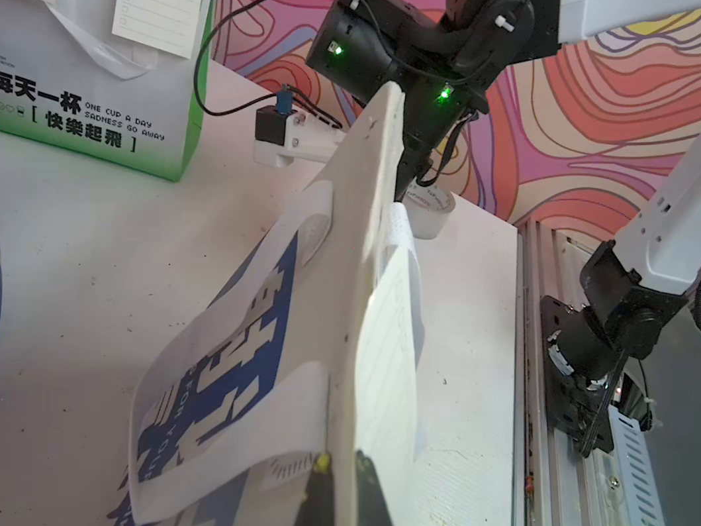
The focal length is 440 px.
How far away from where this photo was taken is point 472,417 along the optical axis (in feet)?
1.461

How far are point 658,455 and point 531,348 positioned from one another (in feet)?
0.514

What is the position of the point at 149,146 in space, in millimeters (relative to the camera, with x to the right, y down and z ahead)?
(-221, -120, 474)

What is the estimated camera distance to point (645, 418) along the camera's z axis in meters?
0.534

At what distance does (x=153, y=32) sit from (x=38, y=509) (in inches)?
14.43

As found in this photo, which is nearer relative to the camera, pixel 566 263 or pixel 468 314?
pixel 468 314

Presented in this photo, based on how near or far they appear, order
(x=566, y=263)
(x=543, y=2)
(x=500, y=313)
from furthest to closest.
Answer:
(x=566, y=263)
(x=500, y=313)
(x=543, y=2)

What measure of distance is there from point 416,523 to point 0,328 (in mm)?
344

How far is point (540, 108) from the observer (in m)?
0.697

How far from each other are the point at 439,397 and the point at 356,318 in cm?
36.7

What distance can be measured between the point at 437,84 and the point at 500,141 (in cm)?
45.6

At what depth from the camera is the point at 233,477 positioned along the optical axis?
131mm

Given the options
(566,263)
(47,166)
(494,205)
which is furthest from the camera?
(494,205)

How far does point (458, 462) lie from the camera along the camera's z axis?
406 mm

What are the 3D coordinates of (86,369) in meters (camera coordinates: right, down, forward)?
(-0.199, 0.074, 0.333)

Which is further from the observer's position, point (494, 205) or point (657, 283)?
point (494, 205)

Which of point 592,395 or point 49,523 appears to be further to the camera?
point 592,395

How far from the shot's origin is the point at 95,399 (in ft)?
1.060

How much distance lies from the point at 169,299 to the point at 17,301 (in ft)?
0.376

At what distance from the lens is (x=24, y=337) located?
33.2 centimetres

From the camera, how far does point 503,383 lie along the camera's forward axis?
49.4 cm

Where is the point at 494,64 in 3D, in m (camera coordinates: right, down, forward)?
(0.103, -0.134, 0.314)

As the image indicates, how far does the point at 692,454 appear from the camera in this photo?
0.524 metres
